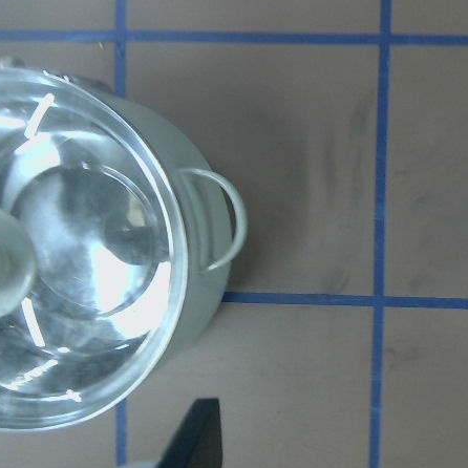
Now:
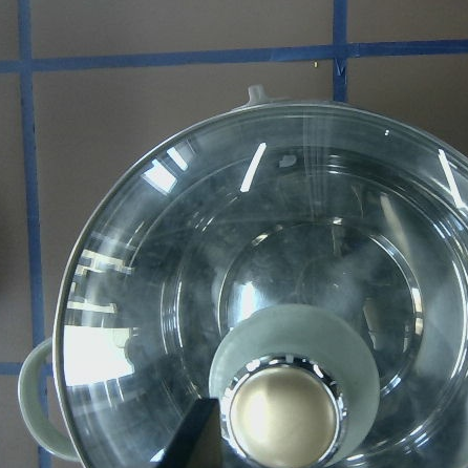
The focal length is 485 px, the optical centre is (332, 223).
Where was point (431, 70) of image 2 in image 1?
[191, 55]
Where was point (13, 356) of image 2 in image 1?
out of view
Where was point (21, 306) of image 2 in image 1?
out of view
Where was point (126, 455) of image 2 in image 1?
out of view
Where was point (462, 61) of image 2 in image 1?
[215, 49]
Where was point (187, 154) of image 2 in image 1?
out of view
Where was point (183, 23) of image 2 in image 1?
out of view
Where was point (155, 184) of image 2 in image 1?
out of view
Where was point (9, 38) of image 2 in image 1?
out of view
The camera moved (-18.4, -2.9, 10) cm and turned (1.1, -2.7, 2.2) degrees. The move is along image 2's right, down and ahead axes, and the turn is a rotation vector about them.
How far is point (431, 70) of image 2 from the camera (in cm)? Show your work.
Match in image 1: (191, 55)
Lens distortion: small
Corrected for the turn = (191, 55) rotated by (-1.1, 2.7, -2.2) degrees = (210, 72)
Parallax in x = 210 − 431 = -221 px
Pixels from centre = 210 − 332 = -122 px
Depth = (focal length × move right − pixels from centre × move ahead) ÷ parallax = (485 × (-18.4) − (-122) × 10) ÷ (-221) = (-8924 − (-1220)) ÷ (-221) = -7704 ÷ (-221) = 34.9 cm
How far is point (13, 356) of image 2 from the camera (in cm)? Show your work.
Match in image 1: out of view, so can't triangulate
Depth by eye ≈ 38.5 cm
